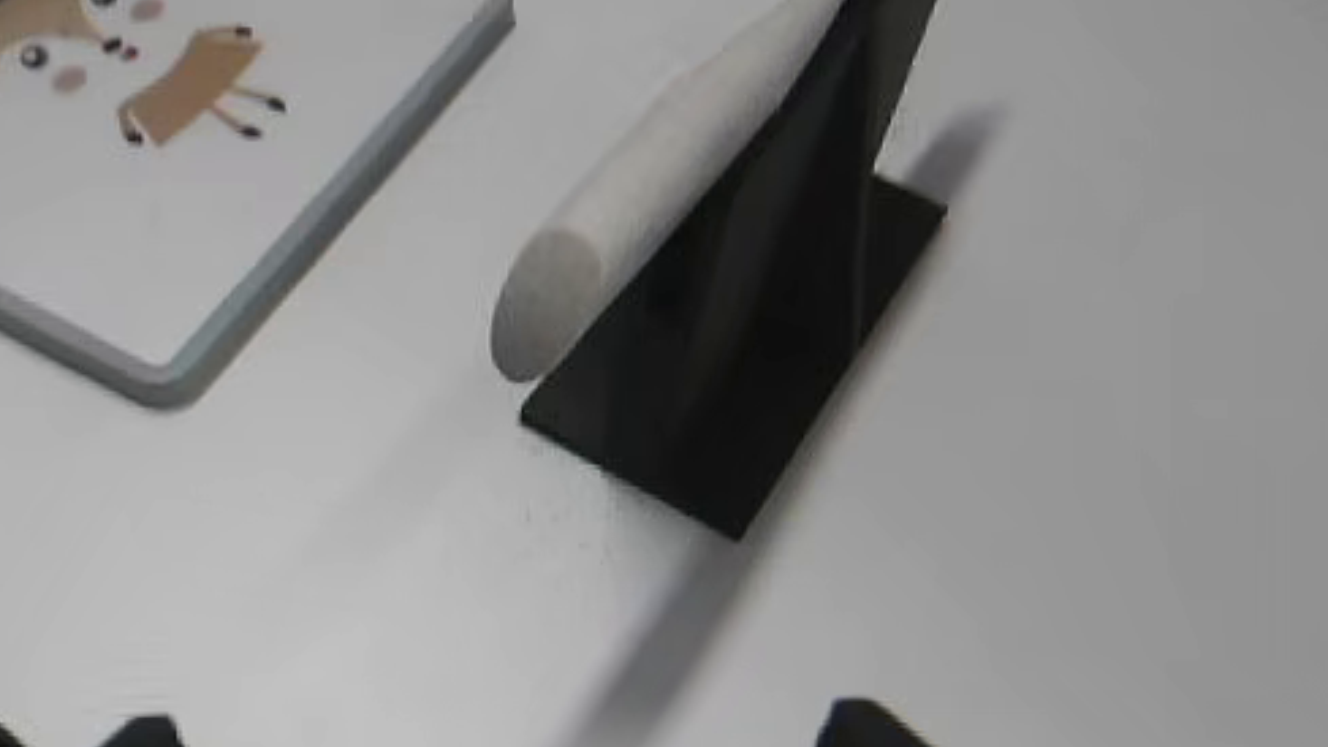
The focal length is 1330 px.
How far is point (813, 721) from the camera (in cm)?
36.4
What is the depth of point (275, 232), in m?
0.435
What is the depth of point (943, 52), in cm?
50.1
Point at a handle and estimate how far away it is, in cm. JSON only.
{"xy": [666, 172], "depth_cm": 26.2}
